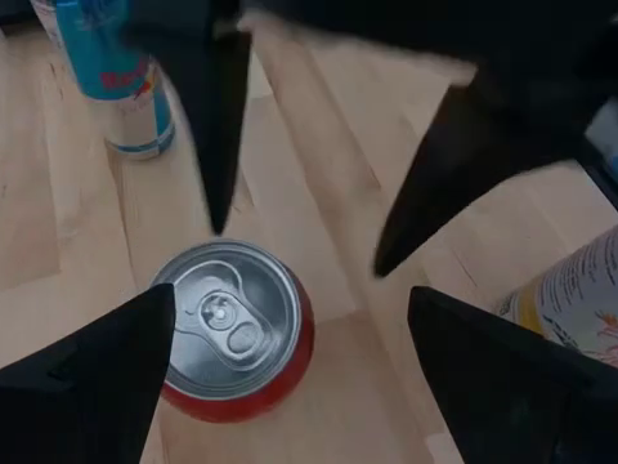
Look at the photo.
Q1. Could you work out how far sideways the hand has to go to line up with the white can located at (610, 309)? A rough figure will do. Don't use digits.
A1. Thirteen centimetres right.

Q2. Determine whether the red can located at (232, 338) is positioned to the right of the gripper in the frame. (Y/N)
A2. N.

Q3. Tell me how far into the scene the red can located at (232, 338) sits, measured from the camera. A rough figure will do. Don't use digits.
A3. Fourteen centimetres.

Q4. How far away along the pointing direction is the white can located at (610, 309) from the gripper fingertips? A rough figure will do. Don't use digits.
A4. Five centimetres.

